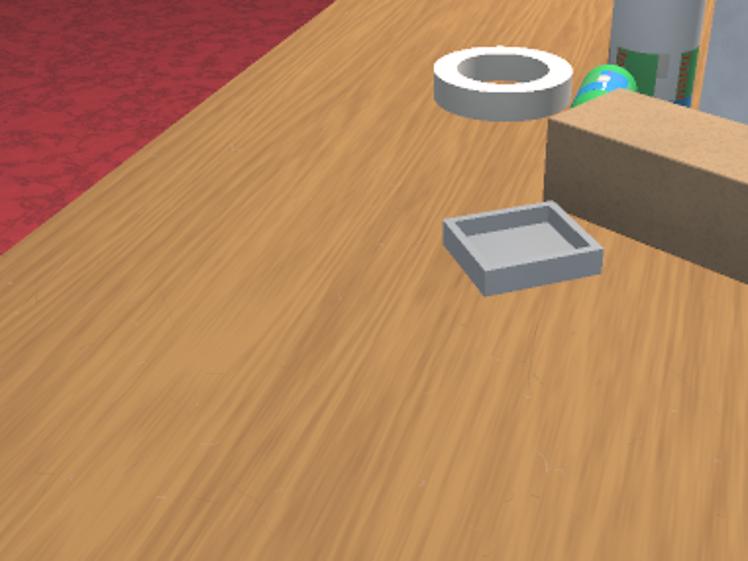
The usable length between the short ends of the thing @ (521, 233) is 6.4 cm.
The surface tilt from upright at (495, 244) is 90°.
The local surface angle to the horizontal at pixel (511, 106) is 90°.
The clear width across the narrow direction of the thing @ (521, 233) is 5.6 cm.
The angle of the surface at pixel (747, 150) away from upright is 90°.
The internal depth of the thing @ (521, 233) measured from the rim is 1.2 cm.
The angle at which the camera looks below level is 31°.
